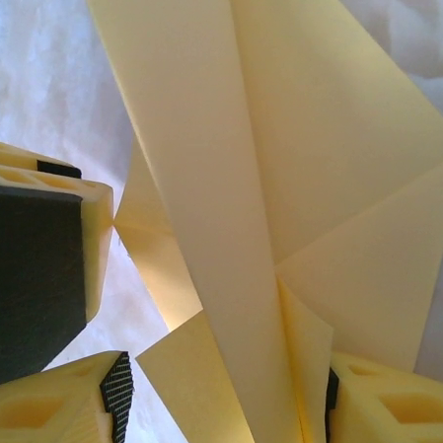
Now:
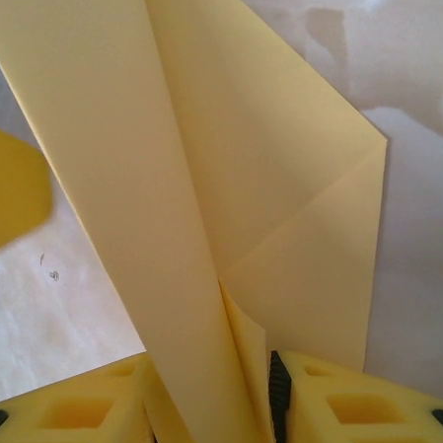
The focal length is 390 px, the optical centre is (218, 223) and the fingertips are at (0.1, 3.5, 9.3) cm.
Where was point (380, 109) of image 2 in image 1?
out of view
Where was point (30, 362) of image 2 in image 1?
[109, 335]
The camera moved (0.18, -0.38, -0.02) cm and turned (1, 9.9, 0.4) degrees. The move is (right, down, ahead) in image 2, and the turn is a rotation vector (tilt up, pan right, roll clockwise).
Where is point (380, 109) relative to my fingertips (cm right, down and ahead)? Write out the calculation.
Match in image 1: out of view, so can't triangulate
Depth ≈ 8.1 cm
Right of the camera = (x − centre x) × depth ÷ focal length = (380 − 218) × 8.1 ÷ 390 = 3.4 cm
Down from the camera = (y − centre y) × depth ÷ focal length = (109 − 223) × 8.1 ÷ 390 = -2.4 cm
From the fingertips = (right, down, depth) − fingertips = (3.4, -2.4, 8.1) − (0.1, 3.5, 9.3) = (3.3, -5.9, -1.2) cm
Between the fingers? no
